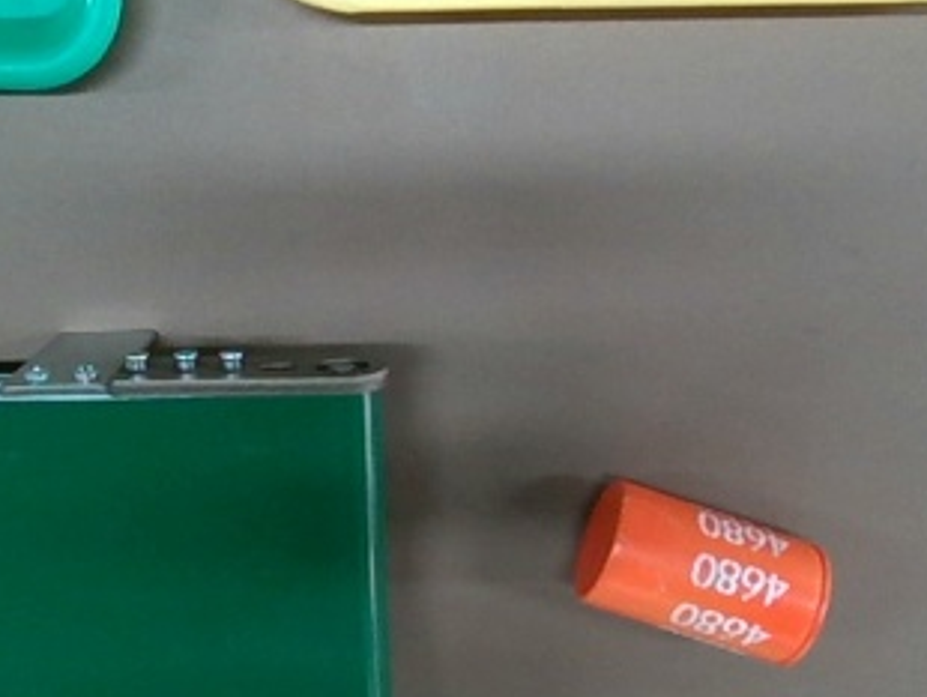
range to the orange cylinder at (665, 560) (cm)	39.5
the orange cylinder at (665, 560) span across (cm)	4.5
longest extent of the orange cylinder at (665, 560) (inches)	3.4
